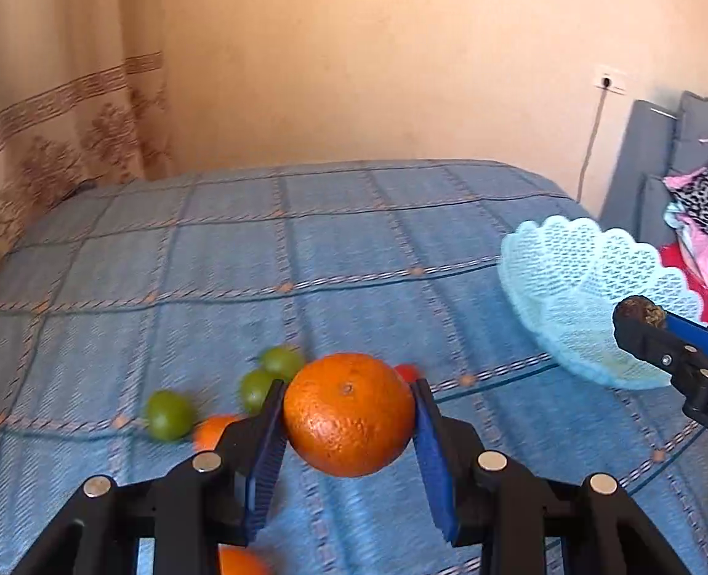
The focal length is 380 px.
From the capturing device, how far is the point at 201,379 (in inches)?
10.10

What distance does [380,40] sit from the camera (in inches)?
36.79

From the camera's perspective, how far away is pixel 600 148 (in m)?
1.242

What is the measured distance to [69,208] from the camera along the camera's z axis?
435 millimetres

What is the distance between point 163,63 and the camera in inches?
33.07

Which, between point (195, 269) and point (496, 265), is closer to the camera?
point (195, 269)

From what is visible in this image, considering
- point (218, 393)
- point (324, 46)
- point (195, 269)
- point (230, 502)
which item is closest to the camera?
point (230, 502)

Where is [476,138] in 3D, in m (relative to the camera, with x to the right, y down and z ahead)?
(0.417, -0.510, 1.175)

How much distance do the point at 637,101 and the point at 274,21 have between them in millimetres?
1410

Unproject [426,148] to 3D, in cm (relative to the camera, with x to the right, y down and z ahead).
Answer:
(24.2, -46.0, 118.1)

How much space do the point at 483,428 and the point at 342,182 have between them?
38.4 cm

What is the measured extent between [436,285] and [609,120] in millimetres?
1421

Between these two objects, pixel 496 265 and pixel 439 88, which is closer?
pixel 496 265

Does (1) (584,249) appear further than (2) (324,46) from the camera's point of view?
No

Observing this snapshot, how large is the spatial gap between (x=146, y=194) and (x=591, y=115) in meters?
1.493

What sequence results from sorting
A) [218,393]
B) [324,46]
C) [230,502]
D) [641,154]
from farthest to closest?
[641,154] > [324,46] > [218,393] > [230,502]

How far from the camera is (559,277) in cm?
35.1

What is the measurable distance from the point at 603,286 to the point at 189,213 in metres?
0.481

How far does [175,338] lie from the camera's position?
281 millimetres

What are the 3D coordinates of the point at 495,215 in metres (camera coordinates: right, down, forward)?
(0.181, -0.092, 0.453)

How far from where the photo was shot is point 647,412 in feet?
0.764

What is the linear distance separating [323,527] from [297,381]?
0.452 ft

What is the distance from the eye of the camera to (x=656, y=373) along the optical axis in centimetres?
20.8
